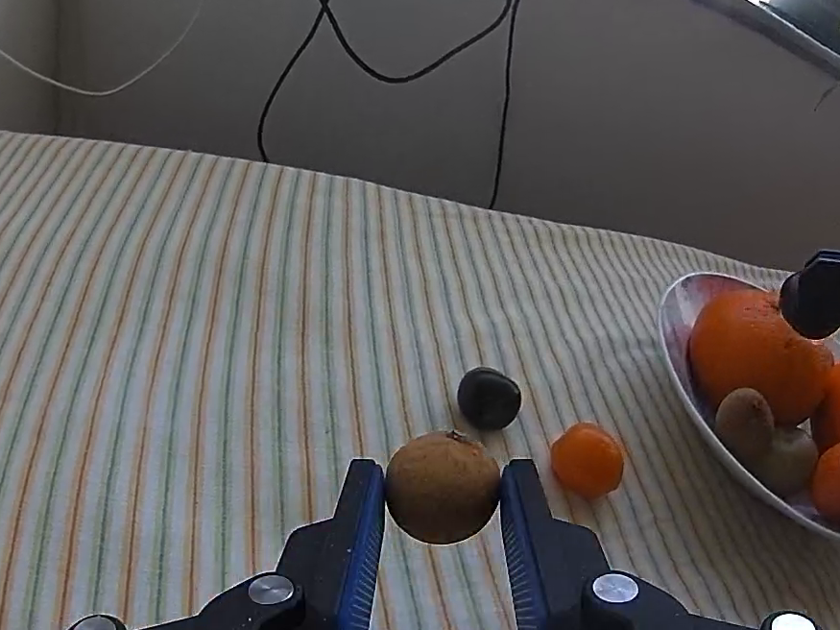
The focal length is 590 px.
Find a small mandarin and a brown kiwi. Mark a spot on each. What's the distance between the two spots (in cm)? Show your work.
Small mandarin: at (586, 458), depth ≈ 20.4 cm
Brown kiwi: at (442, 489), depth ≈ 11.5 cm
Gap across the image ≈ 5.4 cm
Depth gap = 20.4 − 11.5 = 8.9 cm
Total distance = √(gap across the image² + depth gap²) = √(5.4² + 8.9²) = 10.4 cm
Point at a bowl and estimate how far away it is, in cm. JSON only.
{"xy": [674, 311], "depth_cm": 27.4}
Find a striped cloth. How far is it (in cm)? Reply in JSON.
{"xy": [70, 360], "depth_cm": 18.3}
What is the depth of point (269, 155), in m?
0.50
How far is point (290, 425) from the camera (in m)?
0.20
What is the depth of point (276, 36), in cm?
42.8
